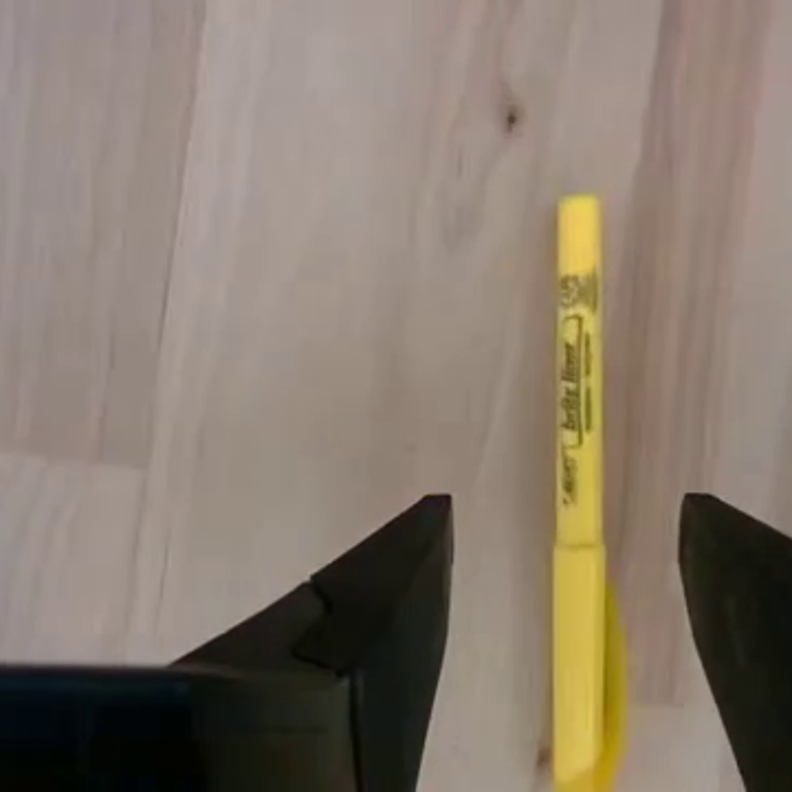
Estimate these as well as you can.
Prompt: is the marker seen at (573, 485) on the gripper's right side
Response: yep

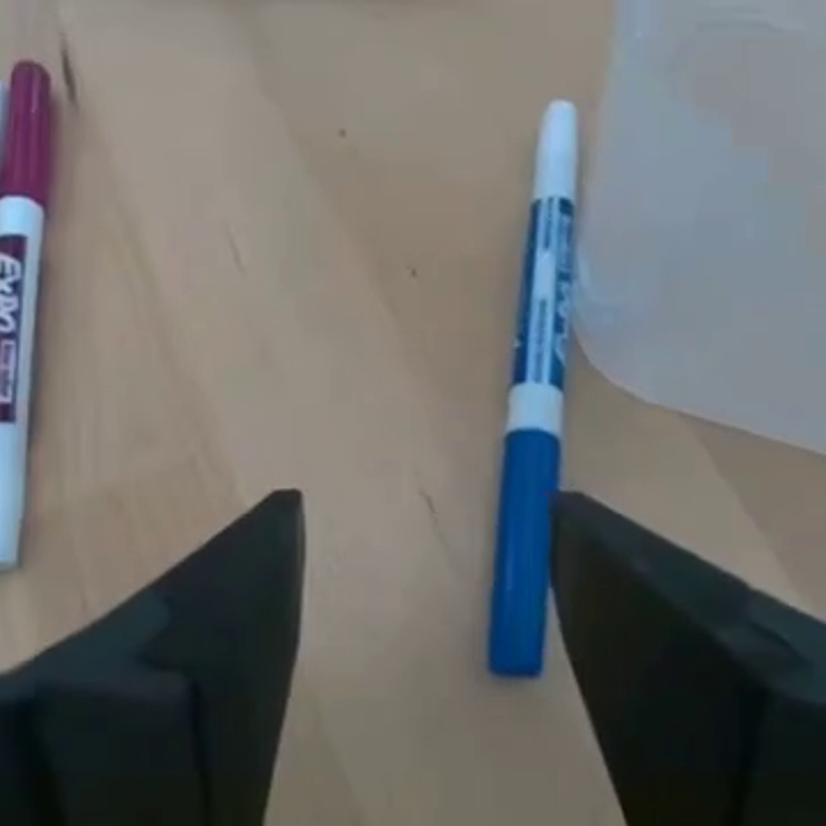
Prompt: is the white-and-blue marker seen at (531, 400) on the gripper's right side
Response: yep

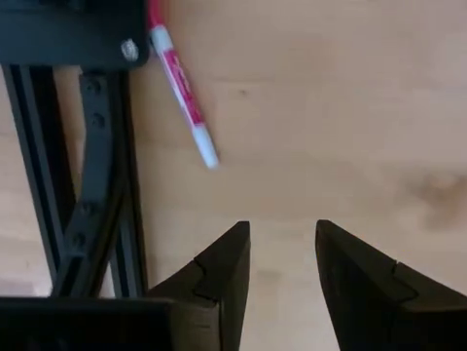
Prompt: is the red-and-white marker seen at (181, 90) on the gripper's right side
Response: nope

